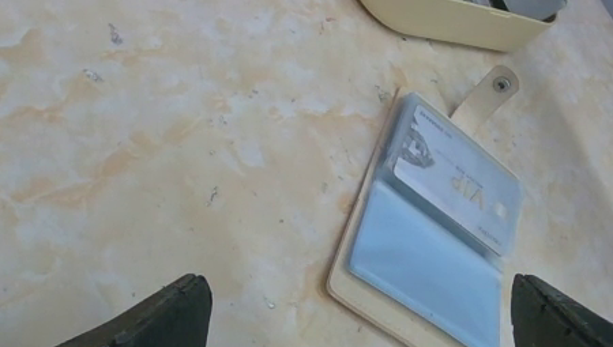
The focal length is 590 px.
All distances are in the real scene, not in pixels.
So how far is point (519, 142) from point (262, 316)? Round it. Just about 26 cm.
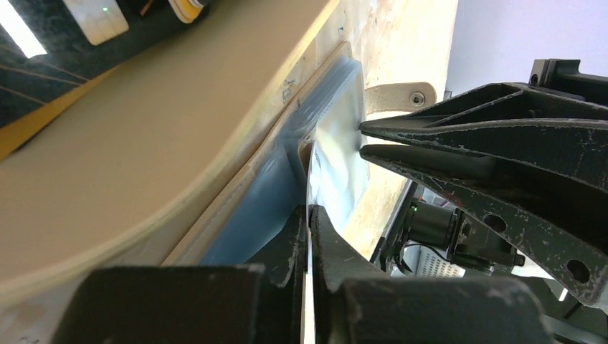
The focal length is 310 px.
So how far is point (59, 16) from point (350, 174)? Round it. Just about 15 cm.
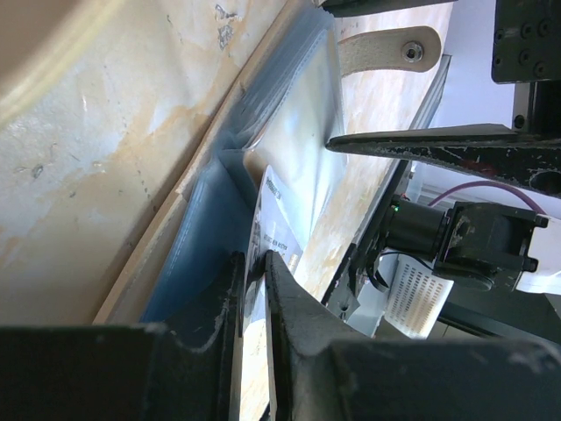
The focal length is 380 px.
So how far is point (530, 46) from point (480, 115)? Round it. Just about 56 cm.
